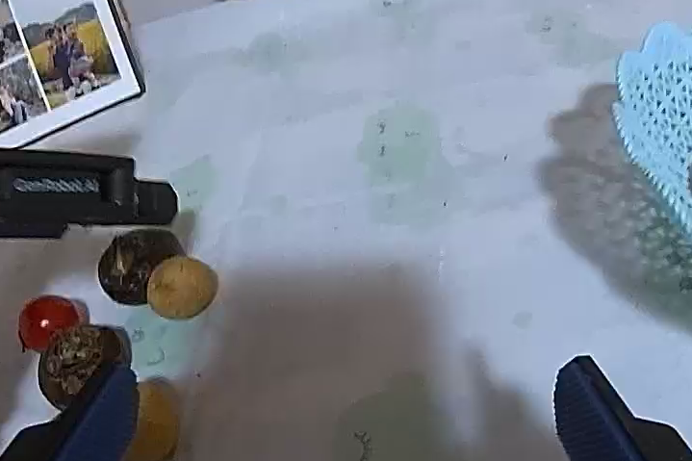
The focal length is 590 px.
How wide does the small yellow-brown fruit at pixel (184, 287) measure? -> Around 2.9 cm.
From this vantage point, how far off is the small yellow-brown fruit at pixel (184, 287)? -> Around 23.1 cm.
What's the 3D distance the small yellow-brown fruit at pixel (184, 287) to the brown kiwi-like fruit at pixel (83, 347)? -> Around 4.8 cm.
